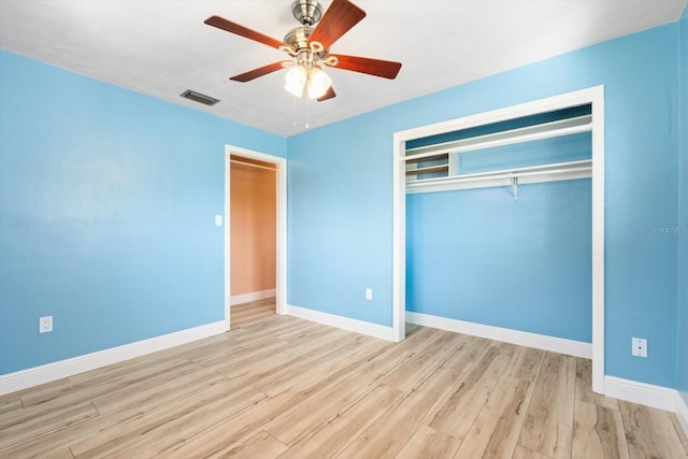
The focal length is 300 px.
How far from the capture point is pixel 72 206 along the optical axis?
249 centimetres

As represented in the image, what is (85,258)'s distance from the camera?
8.36 ft

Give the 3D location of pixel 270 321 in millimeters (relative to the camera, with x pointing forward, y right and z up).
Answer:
(3875, -967, -1214)

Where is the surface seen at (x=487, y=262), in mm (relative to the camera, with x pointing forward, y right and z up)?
(3258, 1585, -368)

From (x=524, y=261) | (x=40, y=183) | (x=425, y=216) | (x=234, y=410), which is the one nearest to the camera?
(x=234, y=410)

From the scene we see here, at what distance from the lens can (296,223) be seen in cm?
418

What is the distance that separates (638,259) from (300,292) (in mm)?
3414

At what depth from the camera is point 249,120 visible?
143 inches

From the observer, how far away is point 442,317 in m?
3.56

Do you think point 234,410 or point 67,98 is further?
point 67,98

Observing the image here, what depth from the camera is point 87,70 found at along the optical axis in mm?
2473

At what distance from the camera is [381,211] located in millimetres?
3330

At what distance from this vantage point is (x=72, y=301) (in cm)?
248

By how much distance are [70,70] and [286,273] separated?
3.03 metres

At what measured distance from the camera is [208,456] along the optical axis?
1562mm

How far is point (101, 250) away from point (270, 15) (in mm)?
2428

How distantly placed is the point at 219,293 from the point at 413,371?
2326 millimetres

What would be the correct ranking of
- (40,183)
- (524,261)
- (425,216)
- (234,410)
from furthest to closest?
1. (425,216)
2. (524,261)
3. (40,183)
4. (234,410)

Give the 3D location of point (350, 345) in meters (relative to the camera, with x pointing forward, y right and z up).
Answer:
(3.09, 0.07, -1.21)

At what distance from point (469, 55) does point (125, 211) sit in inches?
130

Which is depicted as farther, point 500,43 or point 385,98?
point 385,98

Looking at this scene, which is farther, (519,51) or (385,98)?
(385,98)

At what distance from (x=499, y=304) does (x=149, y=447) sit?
317 centimetres
